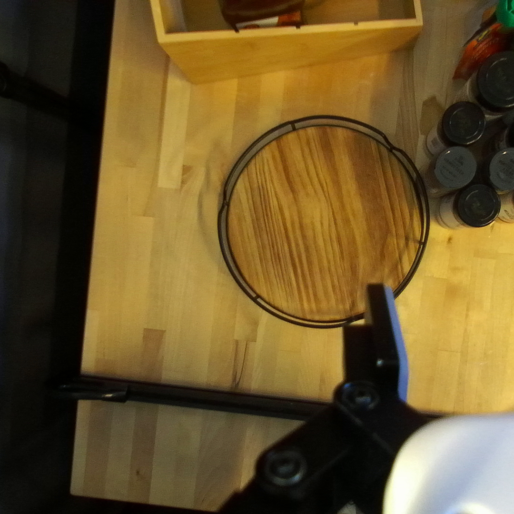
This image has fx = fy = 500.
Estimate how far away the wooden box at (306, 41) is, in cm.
55.3
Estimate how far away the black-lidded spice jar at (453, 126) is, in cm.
50.0
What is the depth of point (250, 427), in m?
0.627
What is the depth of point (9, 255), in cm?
68.4
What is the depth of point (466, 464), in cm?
7.3
